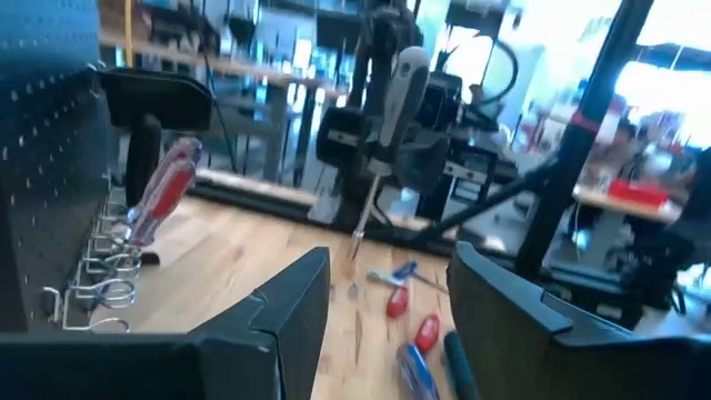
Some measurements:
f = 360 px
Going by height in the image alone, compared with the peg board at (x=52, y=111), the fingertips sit lower.
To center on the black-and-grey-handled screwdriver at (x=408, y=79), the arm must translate right.
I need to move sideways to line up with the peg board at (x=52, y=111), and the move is 8.9 inches to the left.
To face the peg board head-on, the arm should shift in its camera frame up.
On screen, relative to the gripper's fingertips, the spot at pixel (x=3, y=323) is lower.
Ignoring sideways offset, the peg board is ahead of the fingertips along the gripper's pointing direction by 6.3 inches.
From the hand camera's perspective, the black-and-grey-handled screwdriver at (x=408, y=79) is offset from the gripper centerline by 2.0 inches up.
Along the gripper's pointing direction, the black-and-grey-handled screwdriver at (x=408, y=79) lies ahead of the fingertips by 7.3 inches.
